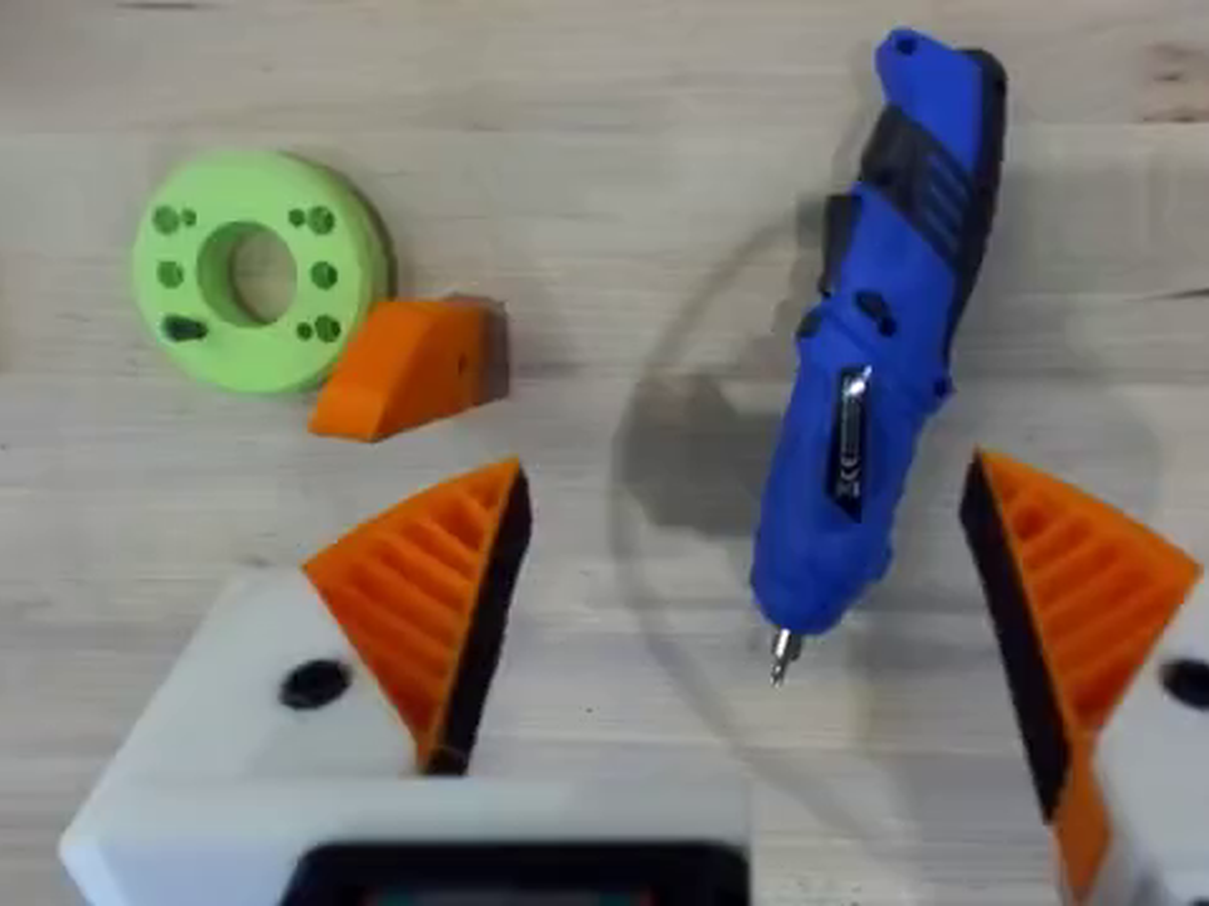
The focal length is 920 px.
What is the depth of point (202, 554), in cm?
37.0
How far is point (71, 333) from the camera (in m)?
0.360
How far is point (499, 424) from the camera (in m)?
0.354
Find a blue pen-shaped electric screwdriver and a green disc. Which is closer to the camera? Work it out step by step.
Blue pen-shaped electric screwdriver: pixel (908, 222), depth ≈ 29.6 cm
Green disc: pixel (235, 192), depth ≈ 32.7 cm
Depths: 29.6 < 32.7
Closer to the camera: blue pen-shaped electric screwdriver
